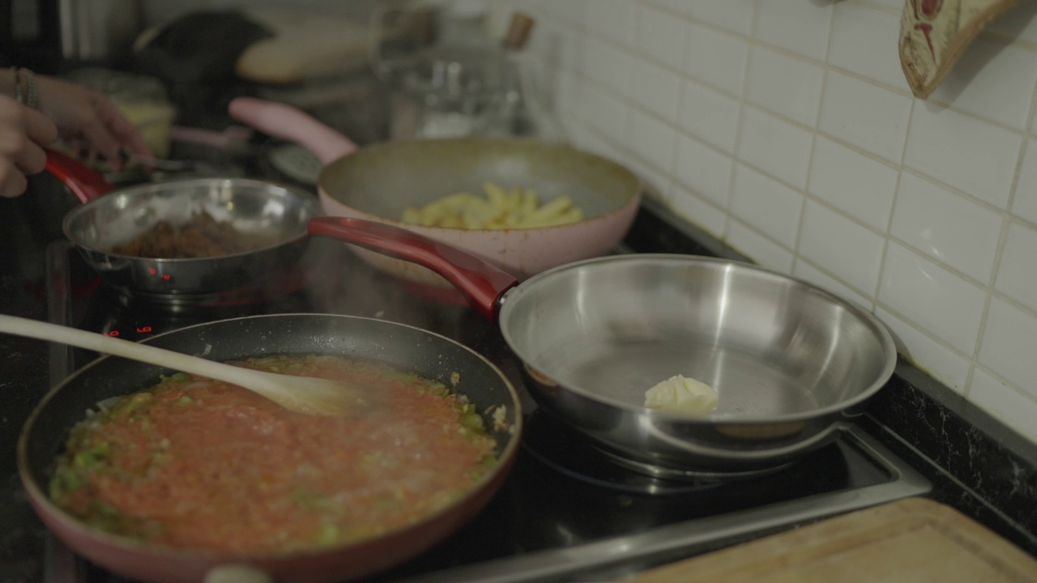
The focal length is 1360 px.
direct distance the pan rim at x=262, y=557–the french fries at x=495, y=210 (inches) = 18.5
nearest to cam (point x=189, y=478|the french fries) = point x=189, y=478
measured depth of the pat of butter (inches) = 31.7
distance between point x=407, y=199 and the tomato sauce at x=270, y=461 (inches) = 16.3
